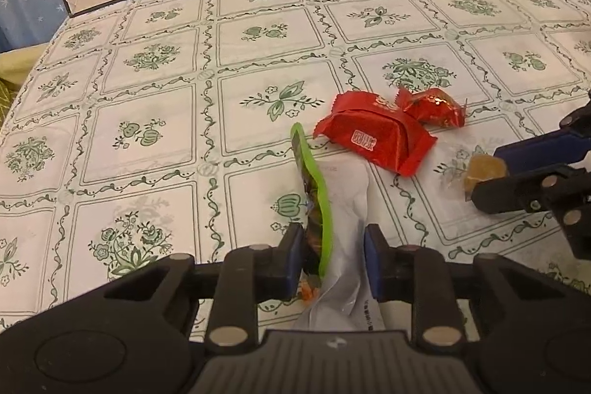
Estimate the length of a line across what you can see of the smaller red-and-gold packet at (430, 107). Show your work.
Actual span ≈ 2.3 cm
Edge pixels: (430, 88), (430, 126)
Span in pixels = 126 - 88 = 38 px
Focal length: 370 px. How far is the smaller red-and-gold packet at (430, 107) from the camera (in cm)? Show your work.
Distance = focal length × actual span / span in pixels = 370 × 2.3 / 38 = 22.4 cm
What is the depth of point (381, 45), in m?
0.281
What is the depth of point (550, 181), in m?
0.131
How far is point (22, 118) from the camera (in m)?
0.235
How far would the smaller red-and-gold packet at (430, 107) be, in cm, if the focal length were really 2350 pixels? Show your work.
Distance = focal length × actual span / span in pixels = 2350 × 2.3 / 38 = 142.2 cm
